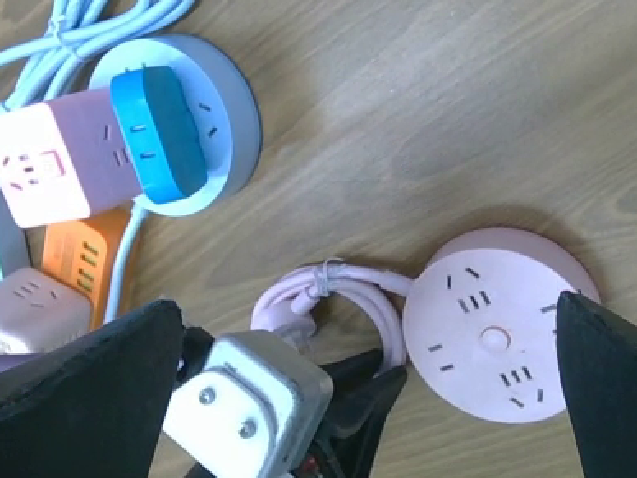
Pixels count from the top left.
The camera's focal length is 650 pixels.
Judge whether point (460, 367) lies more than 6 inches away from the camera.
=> Yes
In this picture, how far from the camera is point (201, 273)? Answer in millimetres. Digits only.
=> 435
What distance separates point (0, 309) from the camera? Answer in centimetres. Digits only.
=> 41.0
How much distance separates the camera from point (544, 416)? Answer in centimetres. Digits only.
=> 32.4
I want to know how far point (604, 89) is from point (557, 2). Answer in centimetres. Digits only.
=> 4.5
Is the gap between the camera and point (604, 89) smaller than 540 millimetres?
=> Yes
